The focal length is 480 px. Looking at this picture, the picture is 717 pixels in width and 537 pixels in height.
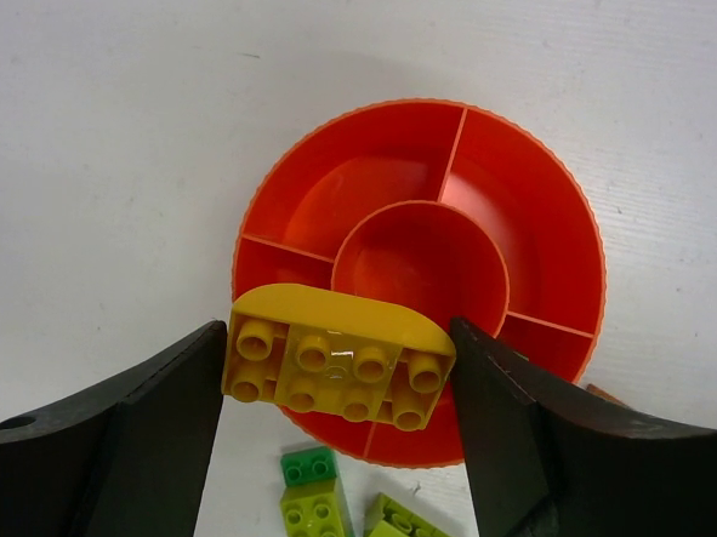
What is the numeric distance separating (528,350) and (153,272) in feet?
0.72

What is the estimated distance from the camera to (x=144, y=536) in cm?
8.9

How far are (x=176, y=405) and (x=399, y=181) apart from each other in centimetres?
18.9

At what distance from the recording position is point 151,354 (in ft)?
0.97

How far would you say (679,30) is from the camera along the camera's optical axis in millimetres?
274

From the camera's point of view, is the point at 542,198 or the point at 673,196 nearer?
the point at 542,198

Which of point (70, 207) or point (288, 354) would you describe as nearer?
point (288, 354)

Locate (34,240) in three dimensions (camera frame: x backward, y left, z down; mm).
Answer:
(-297, 204, -18)

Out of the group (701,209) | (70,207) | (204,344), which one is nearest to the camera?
(204,344)

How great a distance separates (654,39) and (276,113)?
0.736ft

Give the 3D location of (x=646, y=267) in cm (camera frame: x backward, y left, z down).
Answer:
(-27.8, -16.7, -0.1)

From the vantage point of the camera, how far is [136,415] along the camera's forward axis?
0.09 meters

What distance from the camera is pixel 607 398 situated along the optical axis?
0.28 meters

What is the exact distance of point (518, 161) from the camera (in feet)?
0.66

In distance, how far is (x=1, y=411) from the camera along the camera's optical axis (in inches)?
11.84

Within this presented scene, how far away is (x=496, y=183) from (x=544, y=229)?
0.03m

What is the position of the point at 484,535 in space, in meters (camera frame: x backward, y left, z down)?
(-0.111, -0.029, 0.062)

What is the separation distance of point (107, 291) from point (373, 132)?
0.20 meters

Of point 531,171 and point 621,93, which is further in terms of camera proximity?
point 621,93

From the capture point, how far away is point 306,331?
0.12m

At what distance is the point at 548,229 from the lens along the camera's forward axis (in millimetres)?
212

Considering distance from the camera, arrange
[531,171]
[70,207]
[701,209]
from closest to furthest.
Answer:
[531,171] → [701,209] → [70,207]

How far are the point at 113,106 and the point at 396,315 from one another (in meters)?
0.26
